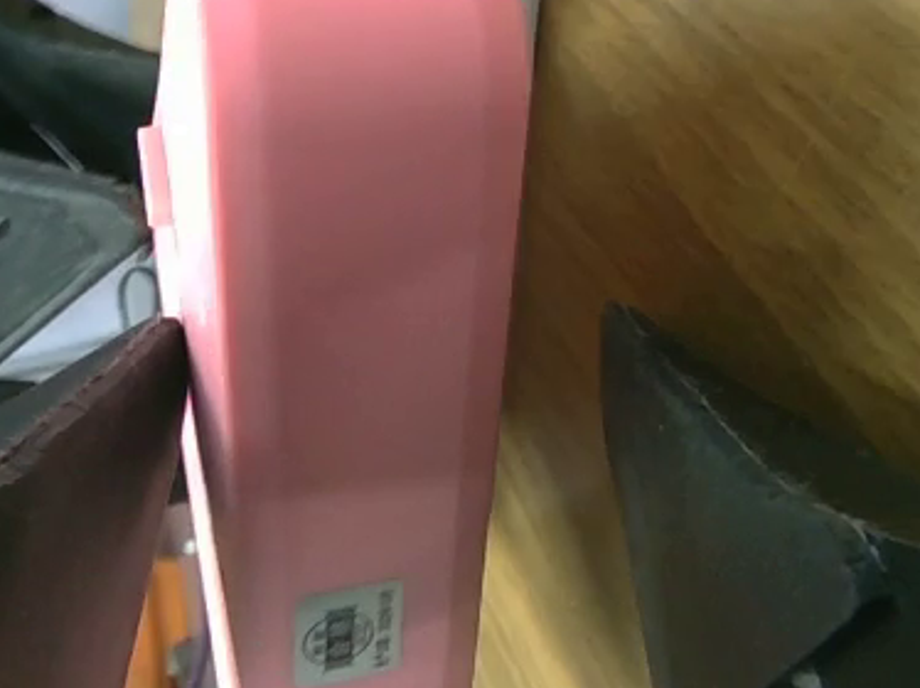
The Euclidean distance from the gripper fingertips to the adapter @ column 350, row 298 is 5.9 cm.
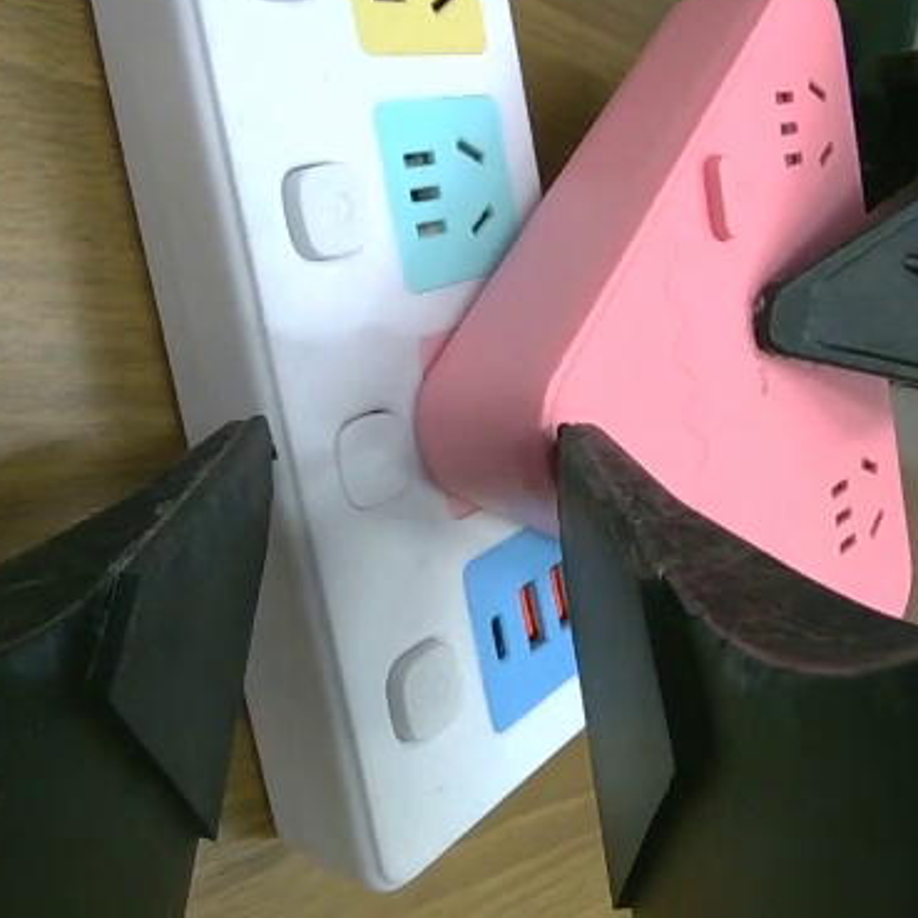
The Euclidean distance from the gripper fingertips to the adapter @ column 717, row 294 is 7.0 cm.
